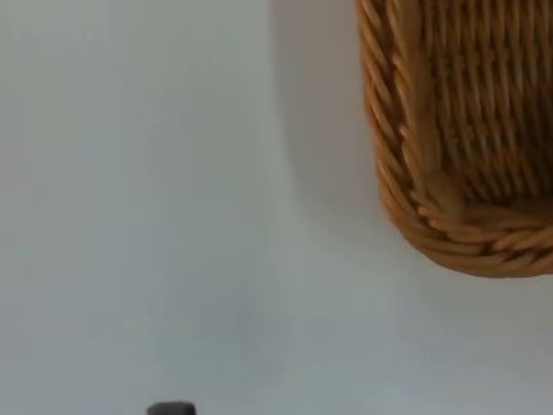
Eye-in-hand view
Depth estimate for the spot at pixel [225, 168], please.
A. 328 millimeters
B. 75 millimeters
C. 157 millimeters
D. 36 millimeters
A

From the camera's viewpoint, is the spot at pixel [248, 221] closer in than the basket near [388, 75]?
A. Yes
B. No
B

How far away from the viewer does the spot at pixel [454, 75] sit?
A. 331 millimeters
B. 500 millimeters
A

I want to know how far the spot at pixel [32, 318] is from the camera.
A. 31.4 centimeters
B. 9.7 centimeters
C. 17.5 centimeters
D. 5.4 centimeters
A

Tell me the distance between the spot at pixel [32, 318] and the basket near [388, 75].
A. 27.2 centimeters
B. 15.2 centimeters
B

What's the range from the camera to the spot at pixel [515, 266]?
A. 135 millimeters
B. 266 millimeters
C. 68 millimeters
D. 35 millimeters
B

